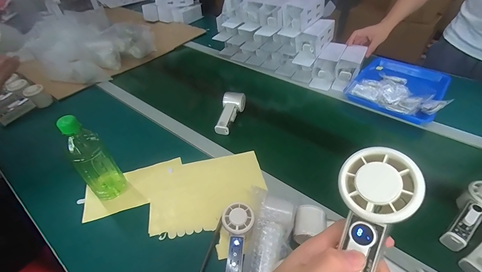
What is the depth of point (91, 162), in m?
0.46
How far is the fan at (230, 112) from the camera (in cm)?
71.6
